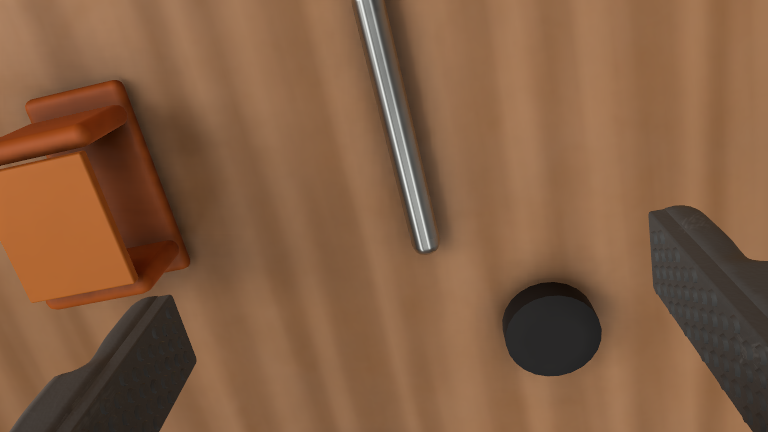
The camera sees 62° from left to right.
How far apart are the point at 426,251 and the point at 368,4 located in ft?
0.388

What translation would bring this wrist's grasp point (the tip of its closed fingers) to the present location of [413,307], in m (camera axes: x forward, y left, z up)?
(0.191, -0.010, -0.031)

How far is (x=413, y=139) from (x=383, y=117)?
17mm

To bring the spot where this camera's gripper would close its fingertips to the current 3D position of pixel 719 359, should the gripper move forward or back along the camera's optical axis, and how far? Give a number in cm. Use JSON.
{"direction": "back", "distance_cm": 4.1}

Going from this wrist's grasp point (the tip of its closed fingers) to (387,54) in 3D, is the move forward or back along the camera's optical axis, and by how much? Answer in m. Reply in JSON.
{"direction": "forward", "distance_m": 0.128}

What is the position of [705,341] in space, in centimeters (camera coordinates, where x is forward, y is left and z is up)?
(11.7, -5.9, -2.3)

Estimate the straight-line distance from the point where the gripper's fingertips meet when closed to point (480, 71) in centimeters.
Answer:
16.9

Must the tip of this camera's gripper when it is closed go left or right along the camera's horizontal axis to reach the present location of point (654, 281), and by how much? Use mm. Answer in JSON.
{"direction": "right", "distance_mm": 56}

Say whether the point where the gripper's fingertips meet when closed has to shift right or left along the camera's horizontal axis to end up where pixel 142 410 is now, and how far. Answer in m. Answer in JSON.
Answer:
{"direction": "left", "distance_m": 0.055}

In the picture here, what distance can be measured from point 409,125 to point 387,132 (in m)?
0.011

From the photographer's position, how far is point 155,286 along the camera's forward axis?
1.132ft

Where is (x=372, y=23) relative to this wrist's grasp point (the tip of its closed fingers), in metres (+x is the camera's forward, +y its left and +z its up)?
(0.123, 0.010, 0.100)

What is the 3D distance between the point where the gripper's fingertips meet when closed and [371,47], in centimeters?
15.6

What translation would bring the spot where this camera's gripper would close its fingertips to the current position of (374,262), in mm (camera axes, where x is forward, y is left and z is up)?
(182, 10, -6)

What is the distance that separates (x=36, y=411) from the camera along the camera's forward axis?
0.385 ft

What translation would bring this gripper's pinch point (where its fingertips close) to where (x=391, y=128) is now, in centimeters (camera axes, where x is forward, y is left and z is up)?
(14.0, 0.2, 5.7)

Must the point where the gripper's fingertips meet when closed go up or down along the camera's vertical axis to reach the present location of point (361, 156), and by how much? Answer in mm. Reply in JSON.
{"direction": "up", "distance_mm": 46}

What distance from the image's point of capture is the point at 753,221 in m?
0.314

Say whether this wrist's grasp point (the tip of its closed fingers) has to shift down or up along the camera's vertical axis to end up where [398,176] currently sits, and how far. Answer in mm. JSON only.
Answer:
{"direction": "up", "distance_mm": 36}

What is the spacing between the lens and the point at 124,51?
11.73 inches
